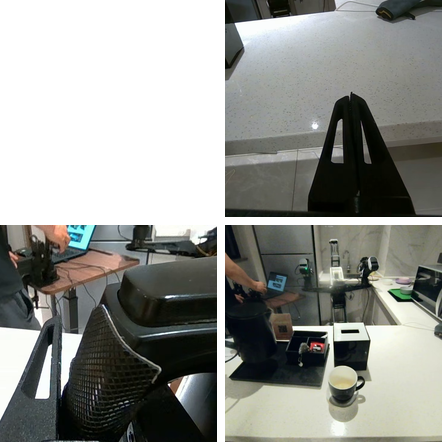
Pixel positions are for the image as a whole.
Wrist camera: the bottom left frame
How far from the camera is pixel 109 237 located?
1.386m

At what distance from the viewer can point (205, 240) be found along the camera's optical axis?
1.156 m

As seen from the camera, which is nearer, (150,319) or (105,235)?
(150,319)

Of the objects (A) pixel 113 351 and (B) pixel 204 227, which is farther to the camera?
(B) pixel 204 227

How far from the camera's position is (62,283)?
2.977ft

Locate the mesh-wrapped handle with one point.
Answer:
[109, 374]

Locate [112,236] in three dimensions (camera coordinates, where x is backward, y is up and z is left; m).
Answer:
(-1.379, 0.548, -0.015)

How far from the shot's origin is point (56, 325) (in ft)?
0.374

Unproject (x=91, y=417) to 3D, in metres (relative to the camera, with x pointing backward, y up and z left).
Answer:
(-0.068, -0.024, 0.005)

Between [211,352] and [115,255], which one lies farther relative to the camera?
[115,255]

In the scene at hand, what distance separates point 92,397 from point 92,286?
1.529m

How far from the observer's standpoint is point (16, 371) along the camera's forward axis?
40.1 cm

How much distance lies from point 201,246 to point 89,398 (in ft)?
4.085

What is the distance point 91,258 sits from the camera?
1.155 m

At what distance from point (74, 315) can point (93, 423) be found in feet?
4.023

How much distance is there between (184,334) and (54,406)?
0.149 ft

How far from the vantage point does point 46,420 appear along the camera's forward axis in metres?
0.069

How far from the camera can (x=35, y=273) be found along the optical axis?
2.793 feet
